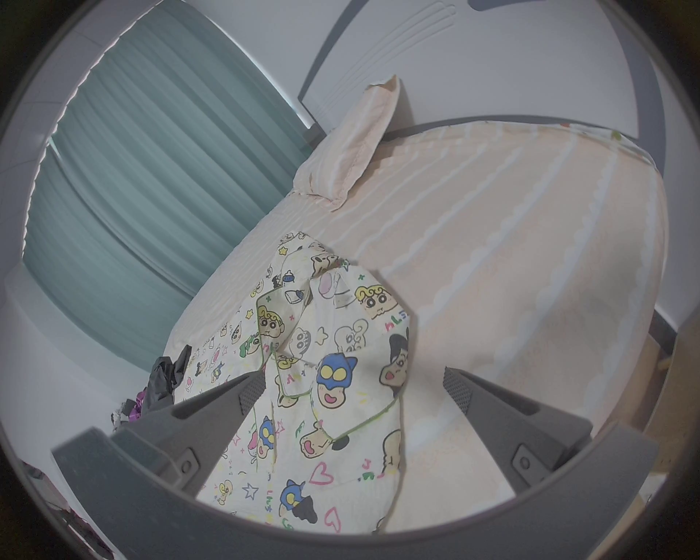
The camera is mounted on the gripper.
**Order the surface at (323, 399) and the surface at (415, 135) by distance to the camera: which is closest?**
Of the surface at (323, 399) and the surface at (415, 135), the one in front from the camera's view is the surface at (323, 399).

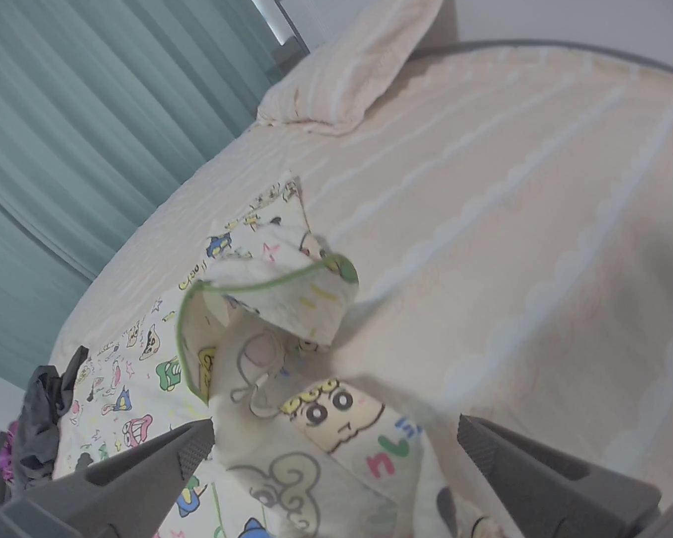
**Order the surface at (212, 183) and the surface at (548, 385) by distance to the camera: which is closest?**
Of the surface at (212, 183) and the surface at (548, 385), the one in front from the camera's view is the surface at (548, 385).

